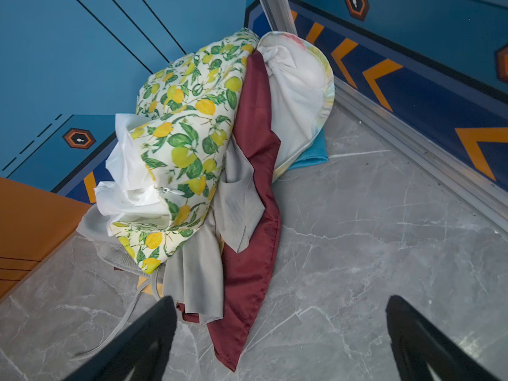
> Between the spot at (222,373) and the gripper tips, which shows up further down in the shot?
The spot at (222,373).
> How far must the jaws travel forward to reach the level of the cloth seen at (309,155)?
236 millimetres.
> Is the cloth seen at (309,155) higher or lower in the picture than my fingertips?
Higher.
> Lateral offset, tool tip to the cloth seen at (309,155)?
Right 46 millimetres.
